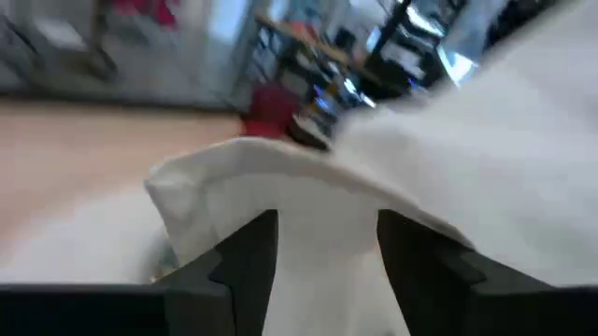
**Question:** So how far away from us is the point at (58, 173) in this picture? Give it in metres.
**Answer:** 0.301 metres

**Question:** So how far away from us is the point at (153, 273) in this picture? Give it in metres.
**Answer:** 0.247 metres

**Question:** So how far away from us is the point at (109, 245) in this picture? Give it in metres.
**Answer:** 0.257 metres

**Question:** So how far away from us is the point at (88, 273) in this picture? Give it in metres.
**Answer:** 0.227 metres

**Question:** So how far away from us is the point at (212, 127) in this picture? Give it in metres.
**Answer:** 0.603 metres

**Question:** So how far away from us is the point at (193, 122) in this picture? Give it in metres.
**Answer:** 0.575 metres

